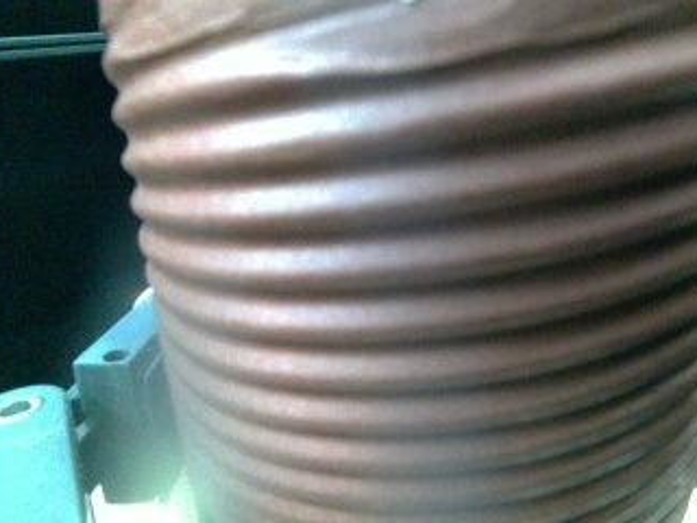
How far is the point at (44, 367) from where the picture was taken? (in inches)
44.7 in
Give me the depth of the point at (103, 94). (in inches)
44.7 in
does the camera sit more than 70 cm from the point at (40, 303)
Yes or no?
yes
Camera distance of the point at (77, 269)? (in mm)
1159 mm
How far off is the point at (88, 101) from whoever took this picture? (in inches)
44.0 in
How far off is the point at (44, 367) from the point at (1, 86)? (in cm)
62.5 cm
